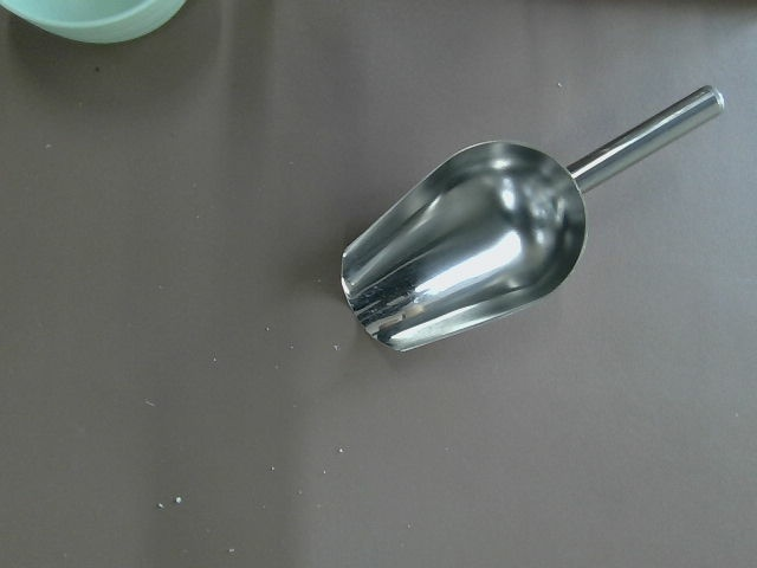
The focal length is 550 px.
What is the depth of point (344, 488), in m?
0.338
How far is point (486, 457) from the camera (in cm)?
34.3
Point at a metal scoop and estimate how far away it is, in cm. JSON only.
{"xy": [485, 237], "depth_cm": 32.8}
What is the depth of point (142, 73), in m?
0.353
